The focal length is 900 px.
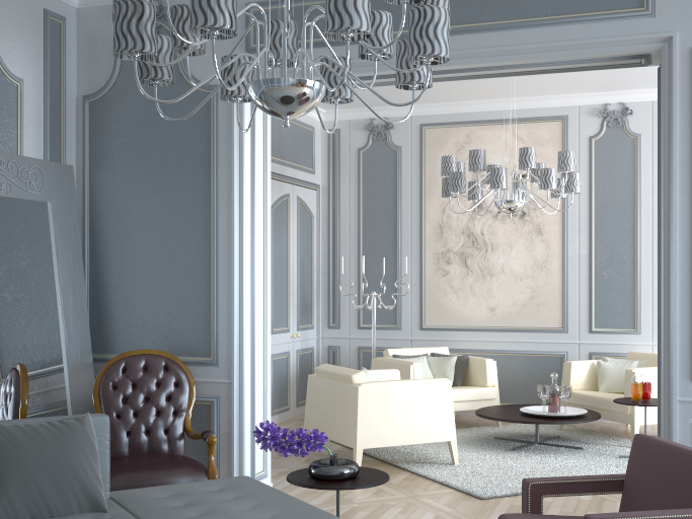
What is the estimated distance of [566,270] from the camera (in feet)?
24.9

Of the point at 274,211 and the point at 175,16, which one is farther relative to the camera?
the point at 274,211

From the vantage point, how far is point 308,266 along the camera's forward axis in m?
8.09

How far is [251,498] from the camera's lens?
10.9 feet

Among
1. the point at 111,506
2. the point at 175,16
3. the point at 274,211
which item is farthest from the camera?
the point at 274,211

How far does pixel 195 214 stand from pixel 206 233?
0.40 ft

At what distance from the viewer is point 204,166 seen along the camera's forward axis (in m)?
4.67

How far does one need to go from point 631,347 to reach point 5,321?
16.7 ft

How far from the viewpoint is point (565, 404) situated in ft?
20.7

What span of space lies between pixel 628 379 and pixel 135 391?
3586 mm

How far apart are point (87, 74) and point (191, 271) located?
1246mm

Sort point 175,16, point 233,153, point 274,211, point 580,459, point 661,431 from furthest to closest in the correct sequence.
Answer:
1. point 274,211
2. point 580,459
3. point 233,153
4. point 661,431
5. point 175,16

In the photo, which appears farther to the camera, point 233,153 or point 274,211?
point 274,211

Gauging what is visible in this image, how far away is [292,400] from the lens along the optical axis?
7.71 m

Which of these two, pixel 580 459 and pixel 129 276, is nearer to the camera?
pixel 129 276

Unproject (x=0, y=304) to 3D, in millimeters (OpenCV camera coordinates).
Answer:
(-1602, 210, 4187)

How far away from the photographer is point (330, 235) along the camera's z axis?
831 centimetres

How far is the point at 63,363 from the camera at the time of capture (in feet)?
14.9

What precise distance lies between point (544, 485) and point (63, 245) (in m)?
2.77

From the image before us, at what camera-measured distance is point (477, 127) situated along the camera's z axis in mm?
7880

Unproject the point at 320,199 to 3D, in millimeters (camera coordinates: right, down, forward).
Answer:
(-234, -558, 8361)

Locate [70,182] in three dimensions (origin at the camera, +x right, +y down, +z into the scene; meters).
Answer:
(-1.45, -0.40, 4.78)

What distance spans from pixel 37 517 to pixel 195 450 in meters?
1.67
